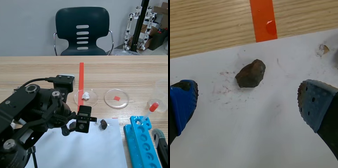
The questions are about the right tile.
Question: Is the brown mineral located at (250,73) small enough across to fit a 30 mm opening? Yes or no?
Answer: yes

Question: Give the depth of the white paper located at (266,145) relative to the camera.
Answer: 17.6 cm

